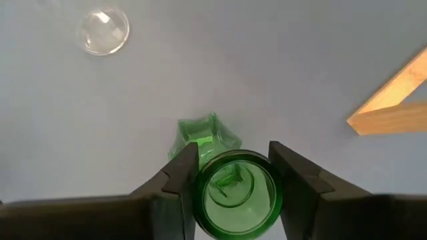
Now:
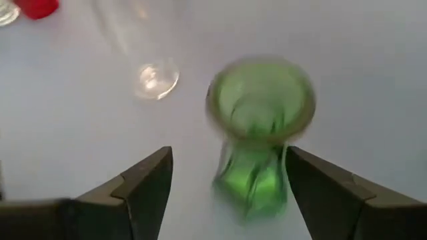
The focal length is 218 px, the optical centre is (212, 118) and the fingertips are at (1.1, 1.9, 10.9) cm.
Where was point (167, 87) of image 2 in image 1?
[117, 41]
